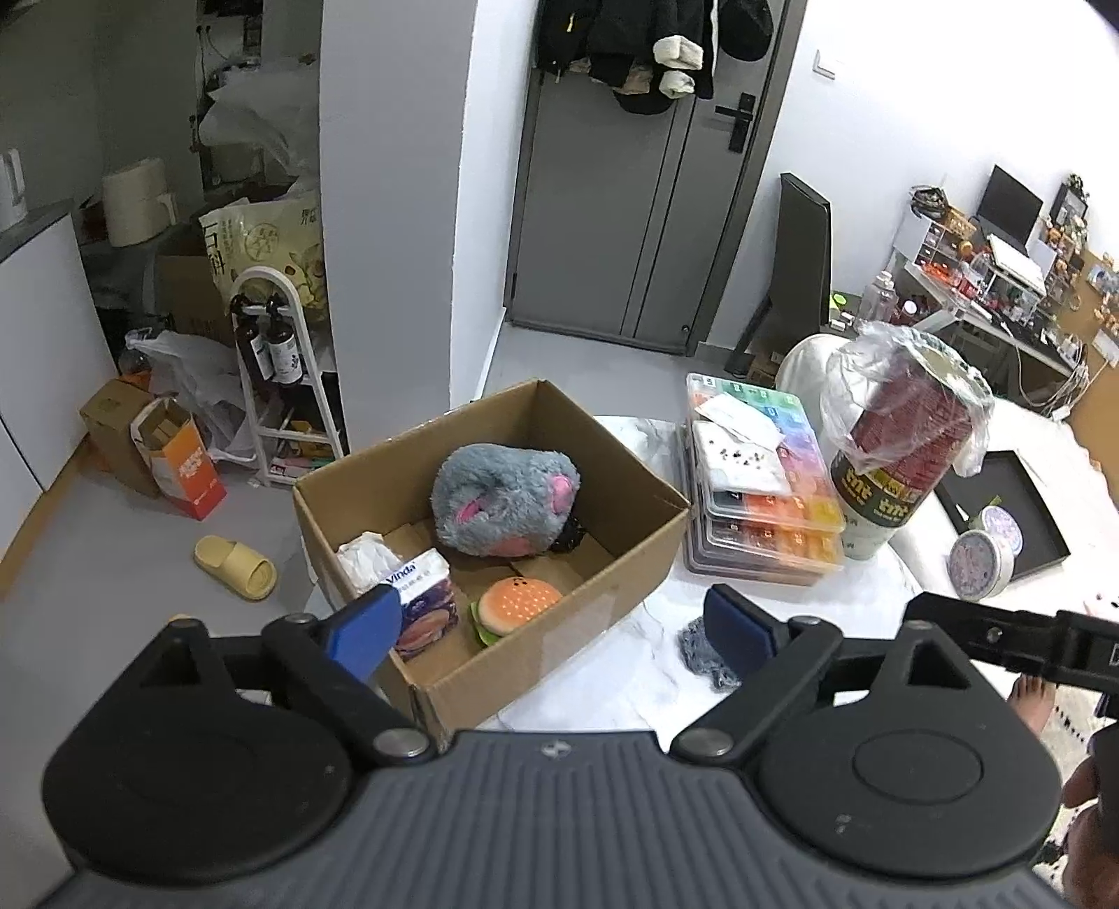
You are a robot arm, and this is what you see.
Q: depth from camera for the grey plush mouse
A: 33.6 cm
B: 70.4 cm
C: 7.7 cm
D: 16.0 cm
A: A
Q: To grasp the grey plush mouse, what opening width is needed?
A: 2.7 cm
B: 5.1 cm
C: 9.7 cm
D: 18.2 cm
A: C
Q: Tell me the distance from the viewpoint to the cardboard box @ (110,412).
A: 98.3 cm
B: 157.2 cm
A: A
